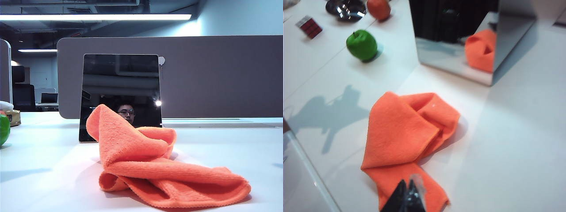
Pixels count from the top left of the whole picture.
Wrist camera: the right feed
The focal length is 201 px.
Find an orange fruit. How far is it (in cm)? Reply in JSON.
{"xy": [379, 8], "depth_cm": 63.9}
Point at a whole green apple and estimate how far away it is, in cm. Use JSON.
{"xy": [362, 45], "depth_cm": 53.6}
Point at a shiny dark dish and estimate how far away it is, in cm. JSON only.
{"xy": [346, 7], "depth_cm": 74.9}
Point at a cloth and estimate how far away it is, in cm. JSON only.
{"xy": [407, 128], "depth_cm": 35.3}
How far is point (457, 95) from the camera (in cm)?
41.9
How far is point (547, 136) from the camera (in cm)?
31.8
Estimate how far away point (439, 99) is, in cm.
37.0
